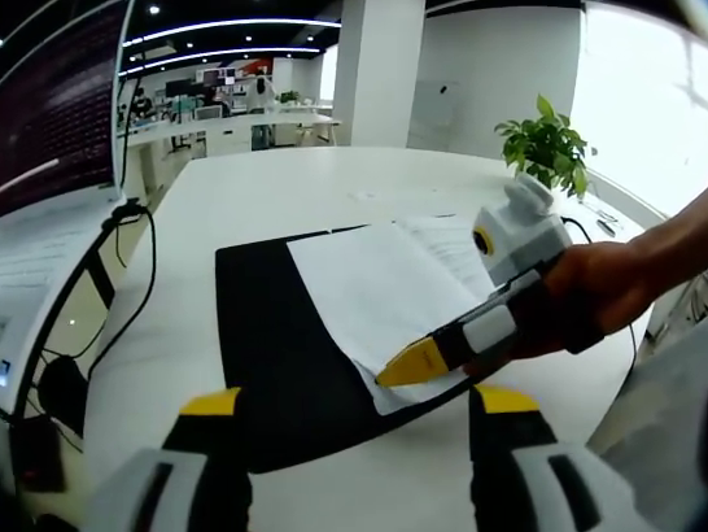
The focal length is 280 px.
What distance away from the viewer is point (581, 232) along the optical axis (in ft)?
2.03

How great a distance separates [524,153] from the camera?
758 mm

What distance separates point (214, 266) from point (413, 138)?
12.567ft

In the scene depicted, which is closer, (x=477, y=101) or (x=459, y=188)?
(x=459, y=188)

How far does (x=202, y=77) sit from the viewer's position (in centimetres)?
335.2

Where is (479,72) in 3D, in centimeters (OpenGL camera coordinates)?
(141.6, 222.0, -229.4)

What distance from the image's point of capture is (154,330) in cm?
24.2

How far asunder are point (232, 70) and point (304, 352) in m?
5.37

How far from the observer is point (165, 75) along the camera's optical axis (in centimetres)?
417.0

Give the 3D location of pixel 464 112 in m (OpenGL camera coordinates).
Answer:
(1.297, 1.814, -2.660)

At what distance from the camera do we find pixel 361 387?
0.22 metres

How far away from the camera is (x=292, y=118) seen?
229.1 centimetres

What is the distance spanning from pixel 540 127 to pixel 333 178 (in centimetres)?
76.5

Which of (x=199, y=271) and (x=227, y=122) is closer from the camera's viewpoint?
(x=199, y=271)

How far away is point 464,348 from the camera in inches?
6.78

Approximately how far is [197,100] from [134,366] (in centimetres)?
582.3

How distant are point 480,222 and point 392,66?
3.01 m

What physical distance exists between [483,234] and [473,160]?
4.154 ft

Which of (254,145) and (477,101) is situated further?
(254,145)

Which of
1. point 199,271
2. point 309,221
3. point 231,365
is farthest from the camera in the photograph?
point 309,221

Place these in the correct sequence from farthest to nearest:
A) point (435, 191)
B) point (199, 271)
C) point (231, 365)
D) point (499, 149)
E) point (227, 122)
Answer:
point (499, 149)
point (227, 122)
point (435, 191)
point (199, 271)
point (231, 365)

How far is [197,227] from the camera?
1.416 ft

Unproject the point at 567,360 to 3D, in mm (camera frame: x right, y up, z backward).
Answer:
(264, -117, -247)
